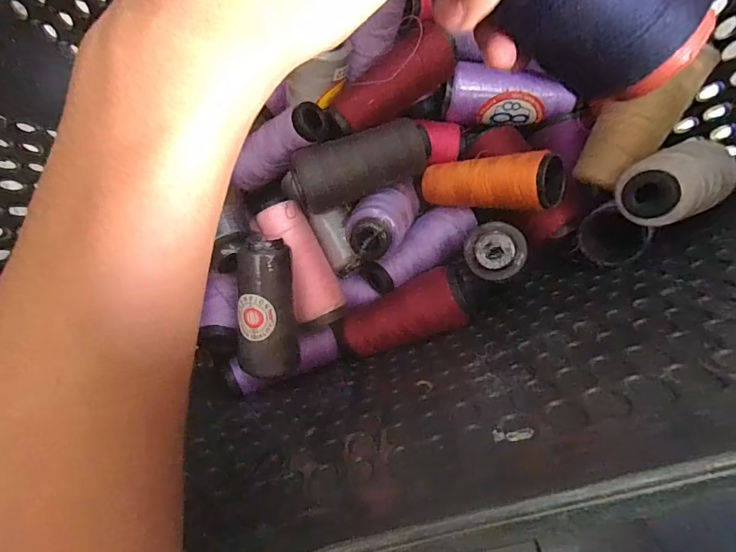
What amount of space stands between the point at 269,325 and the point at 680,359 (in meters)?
0.252

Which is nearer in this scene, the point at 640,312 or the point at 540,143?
the point at 640,312

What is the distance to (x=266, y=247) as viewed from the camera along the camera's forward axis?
0.337 m

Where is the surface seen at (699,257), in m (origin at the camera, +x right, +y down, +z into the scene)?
(0.208, -0.012, 0.306)

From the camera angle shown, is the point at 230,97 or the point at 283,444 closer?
the point at 230,97

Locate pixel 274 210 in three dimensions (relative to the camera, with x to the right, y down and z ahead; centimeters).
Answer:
(-8.2, -5.7, 37.8)

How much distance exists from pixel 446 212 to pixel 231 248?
19.1 centimetres

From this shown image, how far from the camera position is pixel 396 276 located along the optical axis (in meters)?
0.387

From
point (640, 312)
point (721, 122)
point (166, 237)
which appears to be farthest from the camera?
point (721, 122)

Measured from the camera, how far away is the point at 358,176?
0.353 meters

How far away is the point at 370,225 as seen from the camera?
0.338 meters

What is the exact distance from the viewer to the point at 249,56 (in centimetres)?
11.3

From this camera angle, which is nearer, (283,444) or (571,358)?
(571,358)

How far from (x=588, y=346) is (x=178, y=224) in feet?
0.691

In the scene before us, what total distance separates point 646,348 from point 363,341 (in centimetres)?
21.3

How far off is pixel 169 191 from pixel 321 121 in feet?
0.930

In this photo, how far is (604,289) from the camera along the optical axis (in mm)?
322

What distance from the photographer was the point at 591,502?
5.51 inches

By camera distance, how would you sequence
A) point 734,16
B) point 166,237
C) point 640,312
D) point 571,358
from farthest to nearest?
point 734,16, point 640,312, point 571,358, point 166,237

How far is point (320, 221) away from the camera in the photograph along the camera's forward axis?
40.2 cm

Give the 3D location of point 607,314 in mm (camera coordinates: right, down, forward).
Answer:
(136, 22, 272)

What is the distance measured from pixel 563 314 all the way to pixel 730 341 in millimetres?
103

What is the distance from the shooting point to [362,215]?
341 millimetres
